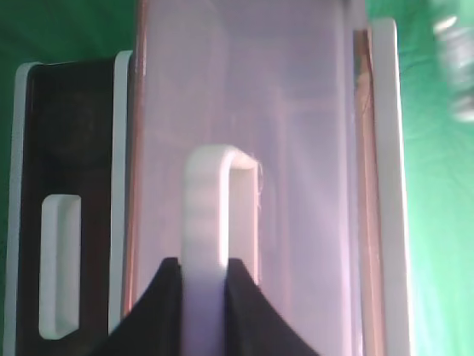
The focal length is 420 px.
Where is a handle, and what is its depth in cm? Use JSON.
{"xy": [60, 236], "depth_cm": 29.9}
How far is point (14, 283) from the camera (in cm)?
33.2
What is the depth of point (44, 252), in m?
0.29
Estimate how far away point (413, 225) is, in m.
0.46
